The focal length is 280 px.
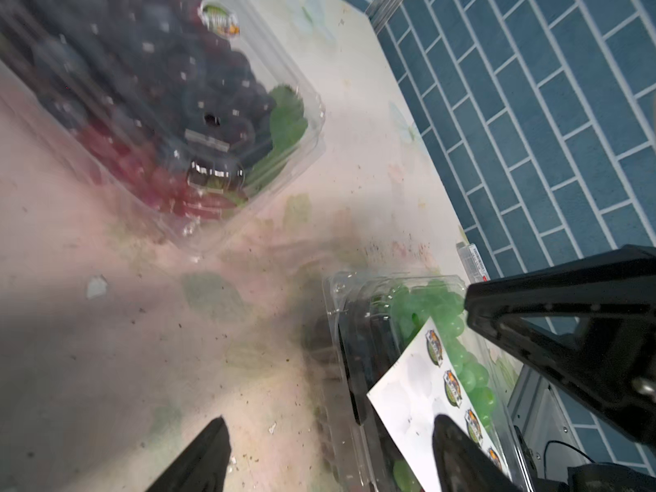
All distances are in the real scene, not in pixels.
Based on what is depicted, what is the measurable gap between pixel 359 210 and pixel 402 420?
23.1cm

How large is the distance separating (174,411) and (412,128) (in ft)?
1.779

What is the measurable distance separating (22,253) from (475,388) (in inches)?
11.68

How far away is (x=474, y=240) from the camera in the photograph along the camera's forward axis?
570mm

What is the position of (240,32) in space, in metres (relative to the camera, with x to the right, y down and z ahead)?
(-0.053, -0.121, 0.177)

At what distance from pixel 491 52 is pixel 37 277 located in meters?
0.660

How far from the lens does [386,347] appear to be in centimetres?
17.6

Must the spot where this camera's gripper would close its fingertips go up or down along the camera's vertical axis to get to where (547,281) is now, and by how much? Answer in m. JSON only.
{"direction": "up", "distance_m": 0.040}

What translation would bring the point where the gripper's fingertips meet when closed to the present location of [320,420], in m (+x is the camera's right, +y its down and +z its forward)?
(-0.006, 0.071, 0.116)

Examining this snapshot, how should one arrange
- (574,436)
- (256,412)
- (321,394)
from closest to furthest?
(256,412) < (321,394) < (574,436)

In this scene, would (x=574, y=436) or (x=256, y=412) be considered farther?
(x=574, y=436)

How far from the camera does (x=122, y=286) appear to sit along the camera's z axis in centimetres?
16.3

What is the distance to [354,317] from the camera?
18.6cm

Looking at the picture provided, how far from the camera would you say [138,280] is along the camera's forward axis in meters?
0.169

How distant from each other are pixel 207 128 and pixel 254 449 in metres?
0.182

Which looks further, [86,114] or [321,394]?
[321,394]

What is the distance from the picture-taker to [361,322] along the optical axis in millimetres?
184

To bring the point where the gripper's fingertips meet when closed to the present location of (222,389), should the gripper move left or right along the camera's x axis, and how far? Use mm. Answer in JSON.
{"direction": "left", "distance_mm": 69}

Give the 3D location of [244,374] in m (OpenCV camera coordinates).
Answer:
(-0.057, 0.084, 0.187)

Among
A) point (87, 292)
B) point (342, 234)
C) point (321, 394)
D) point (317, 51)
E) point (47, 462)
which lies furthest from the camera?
point (317, 51)

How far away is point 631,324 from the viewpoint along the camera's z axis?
11.3 centimetres

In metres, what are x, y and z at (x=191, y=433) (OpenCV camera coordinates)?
(-0.080, 0.104, 0.156)

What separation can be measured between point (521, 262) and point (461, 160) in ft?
0.716

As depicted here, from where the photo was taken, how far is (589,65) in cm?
42.4

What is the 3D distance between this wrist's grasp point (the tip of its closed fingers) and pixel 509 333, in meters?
0.099

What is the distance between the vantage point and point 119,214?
0.174 metres

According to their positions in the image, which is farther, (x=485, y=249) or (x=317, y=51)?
(x=485, y=249)
